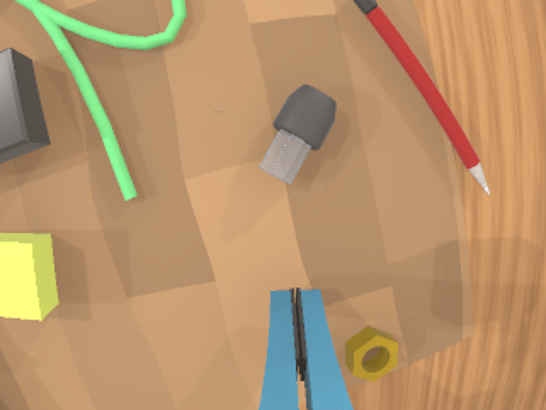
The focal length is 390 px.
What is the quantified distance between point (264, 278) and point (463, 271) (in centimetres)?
8.9

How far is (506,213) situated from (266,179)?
11.4 cm

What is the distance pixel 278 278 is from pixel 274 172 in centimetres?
4.2

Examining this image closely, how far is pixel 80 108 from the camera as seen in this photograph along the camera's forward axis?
0.125 meters

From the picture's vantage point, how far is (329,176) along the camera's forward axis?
143mm

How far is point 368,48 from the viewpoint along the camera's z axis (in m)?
0.140

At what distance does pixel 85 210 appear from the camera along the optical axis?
13.0cm

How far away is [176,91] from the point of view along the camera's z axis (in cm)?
13.0

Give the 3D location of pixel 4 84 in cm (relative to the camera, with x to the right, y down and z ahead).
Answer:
(-8.8, -3.8, 10.1)

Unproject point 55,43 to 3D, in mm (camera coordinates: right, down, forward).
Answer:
(-80, -58, 117)

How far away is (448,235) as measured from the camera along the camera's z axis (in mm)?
154

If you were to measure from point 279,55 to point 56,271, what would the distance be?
4.63 inches

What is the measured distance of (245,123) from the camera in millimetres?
136

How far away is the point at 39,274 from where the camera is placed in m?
0.117

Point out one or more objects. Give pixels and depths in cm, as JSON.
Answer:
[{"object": "nut", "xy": [378, 359], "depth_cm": 15.1}, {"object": "plug", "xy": [298, 131], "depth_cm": 12.4}, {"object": "block", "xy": [12, 274], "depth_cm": 11.1}, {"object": "pen", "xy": [420, 82], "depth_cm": 13.8}]
